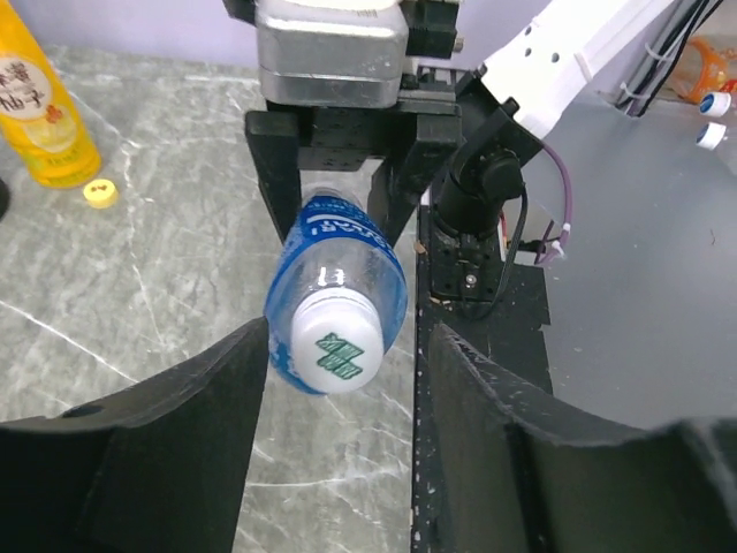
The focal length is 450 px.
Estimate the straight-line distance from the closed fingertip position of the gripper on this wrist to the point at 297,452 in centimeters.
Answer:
22.3

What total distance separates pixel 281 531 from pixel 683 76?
0.765 meters

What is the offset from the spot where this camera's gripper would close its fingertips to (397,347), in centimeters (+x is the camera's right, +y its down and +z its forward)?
(3.3, 4.1, 24.4)

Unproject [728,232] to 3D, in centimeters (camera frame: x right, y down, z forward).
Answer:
(40.8, -5.3, 50.4)

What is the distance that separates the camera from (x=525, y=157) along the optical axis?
368 mm

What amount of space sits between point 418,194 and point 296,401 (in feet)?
0.698

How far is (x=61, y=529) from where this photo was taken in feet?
0.182

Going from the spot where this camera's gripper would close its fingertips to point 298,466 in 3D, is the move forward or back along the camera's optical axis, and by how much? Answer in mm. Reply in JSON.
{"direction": "forward", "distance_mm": 182}

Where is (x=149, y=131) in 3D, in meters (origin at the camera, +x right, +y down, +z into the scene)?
(-0.254, -0.172, 0.522)

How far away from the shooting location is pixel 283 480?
32.5cm

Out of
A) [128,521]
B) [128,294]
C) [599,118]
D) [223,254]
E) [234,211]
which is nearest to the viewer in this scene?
[128,521]

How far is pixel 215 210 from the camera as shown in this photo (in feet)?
1.517

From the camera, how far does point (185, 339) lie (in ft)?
1.248

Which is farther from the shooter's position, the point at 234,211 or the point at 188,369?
the point at 234,211

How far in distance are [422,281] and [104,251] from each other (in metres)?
0.302

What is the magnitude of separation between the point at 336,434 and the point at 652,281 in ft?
1.151

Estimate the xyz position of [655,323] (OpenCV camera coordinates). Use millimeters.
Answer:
(275, 42, 425)

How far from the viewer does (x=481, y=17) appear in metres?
0.583

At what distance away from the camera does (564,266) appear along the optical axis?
454 millimetres

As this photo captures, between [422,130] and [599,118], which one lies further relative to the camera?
[599,118]

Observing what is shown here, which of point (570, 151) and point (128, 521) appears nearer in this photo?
point (128, 521)

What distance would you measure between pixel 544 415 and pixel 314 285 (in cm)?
9.1

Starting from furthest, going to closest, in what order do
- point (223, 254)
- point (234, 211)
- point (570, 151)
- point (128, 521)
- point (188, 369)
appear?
point (570, 151) > point (234, 211) > point (223, 254) > point (188, 369) > point (128, 521)

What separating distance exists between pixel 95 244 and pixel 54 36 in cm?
42.0

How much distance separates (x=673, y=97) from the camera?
0.646 metres

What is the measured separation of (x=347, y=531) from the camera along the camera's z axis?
1.016 feet

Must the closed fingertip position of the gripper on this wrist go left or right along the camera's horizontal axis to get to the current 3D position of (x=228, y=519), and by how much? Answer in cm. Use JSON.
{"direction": "left", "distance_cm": 2.9}
